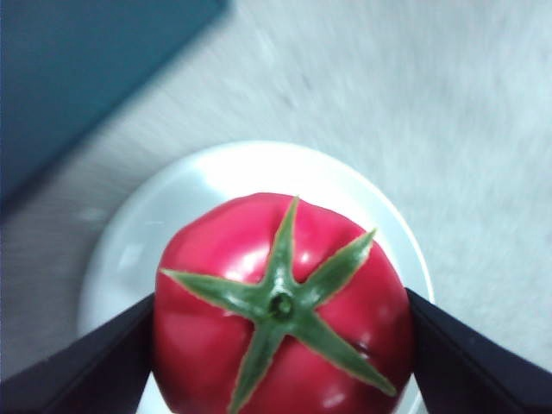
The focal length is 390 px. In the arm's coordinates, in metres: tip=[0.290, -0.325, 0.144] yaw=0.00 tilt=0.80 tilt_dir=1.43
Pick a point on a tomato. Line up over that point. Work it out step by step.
Tomato: at (280, 311)
Where the gripper would land: (285, 301)
Offset right in the picture: about -0.004 m
Offset up in the picture: about -0.007 m
Picture right, in the arm's axes = (cos(yaw), sin(yaw)) = (cos(0.00), sin(0.00)) = (1.000, 0.000)
Picture up, in the arm's axes = (-sin(yaw), cos(yaw)) = (0.000, 1.000)
Move = offset right * picture right + offset up * picture up = -0.004 * (1.000, 0.000) + (-0.007) * (0.000, 1.000) = (-0.004, -0.007) m
Goal = tip + move = (0.290, -0.325) + (-0.004, -0.007) = (0.286, -0.332) m
Length of the move = sqrt((-0.004)^2 + (-0.007)^2) = 0.008 m
Lined up before moving (within 0.02 m)? 0.008 < 0.02, so yes
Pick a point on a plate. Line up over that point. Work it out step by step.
Plate: at (139, 224)
Where the gripper would land: (285, 301)
Offset right in the picture: about -0.069 m
Offset up in the picture: about 0.058 m
Picture right, in the arm's axes = (cos(yaw), sin(yaw)) = (cos(0.00), sin(0.00)) = (1.000, 0.000)
Picture up, in the arm's axes = (-sin(yaw), cos(yaw)) = (0.000, 1.000)
Move = offset right * picture right + offset up * picture up = -0.069 * (1.000, 0.000) + 0.058 * (0.000, 1.000) = (-0.069, 0.058) m
Goal = tip + move = (0.290, -0.325) + (-0.069, 0.058) = (0.221, -0.267) m
Length of the move = sqrt((-0.069)^2 + 0.058^2) = 0.090 m
Lined up before moving (within 0.02 m)? 0.090 >= 0.02, so no
